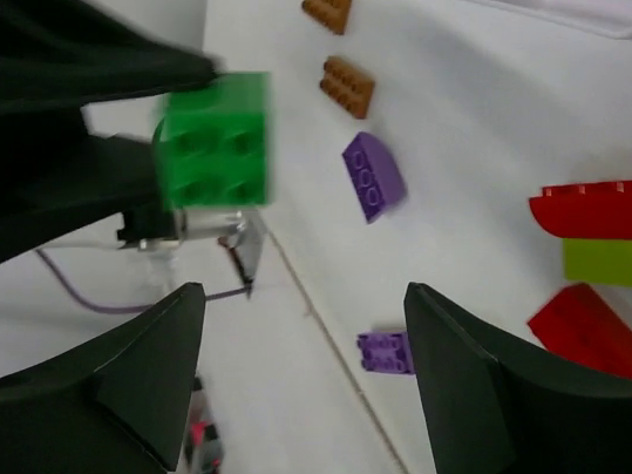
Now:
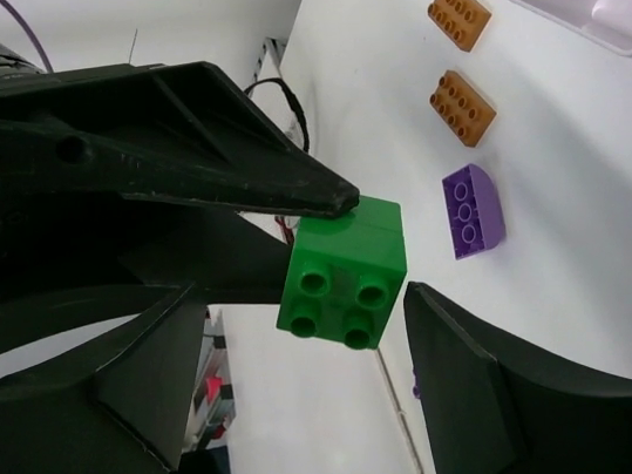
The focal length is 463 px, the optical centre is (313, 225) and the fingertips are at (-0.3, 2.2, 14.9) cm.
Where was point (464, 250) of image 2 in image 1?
[372, 212]
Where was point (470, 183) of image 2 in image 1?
[364, 149]
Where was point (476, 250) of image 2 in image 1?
[381, 209]
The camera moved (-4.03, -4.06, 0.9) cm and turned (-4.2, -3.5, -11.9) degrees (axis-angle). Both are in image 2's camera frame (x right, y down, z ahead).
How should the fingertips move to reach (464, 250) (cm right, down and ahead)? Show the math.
In image 1: (372, 212)
Lens distortion: small
Without the rotation = (372, 212) rotated by (4.2, 3.5, 11.9) degrees = (406, 193)
Parallax in x = 406 − 464 = -58 px
Pixels from centre = 406 − 313 = 93 px
Depth = (focal length × move right − pixels from centre × move ahead) ÷ parallax = (463 × (-4.03) − 93 × 0.9) ÷ (-58) = (-1865.89 − 83.7) ÷ (-58) = -1949.59 ÷ (-58) = 33.6 cm
Right of the camera = (x − centre x) × depth ÷ focal length = (464 − 313) × 33.6 ÷ 463 = 11.0 cm
Down from the camera = (y − centre y) × depth ÷ focal length = (250 − 225) × 33.6 ÷ 463 = 1.8 cm
Offset = (right, down, depth) − fingertips = (11.0, 1.8, 33.6) − (-0.3, 2.2, 14.9) = (11.3, -0.4, 18.7) cm
Between the fingers? no
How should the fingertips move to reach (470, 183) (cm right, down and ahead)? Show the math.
In image 1: (364, 149)
Lens distortion: small
Without the rotation = (364, 149) rotated by (4.2, 3.5, 11.9) degrees = (412, 128)
Parallax in x = 412 − 470 = -58 px
Pixels from centre = 412 − 313 = 99 px
Depth = (focal length × move right − pixels from centre × move ahead) ÷ parallax = (463 × (-4.03) − 99 × 0.9) ÷ (-58) = (-1865.89 − 89.1) ÷ (-58) = -1954.99 ÷ (-58) = 33.7 cm
Right of the camera = (x − centre x) × depth ÷ focal length = (470 − 313) × 33.7 ÷ 463 = 11.4 cm
Down from the camera = (y − centre y) × depth ÷ focal length = (183 − 225) × 33.7 ÷ 463 = -3.1 cm
Offset = (right, down, depth) − fingertips = (11.4, -3.1, 33.7) − (-0.3, 2.2, 14.9) = (11.7, -5.3, 18.8) cm
Between the fingers? no
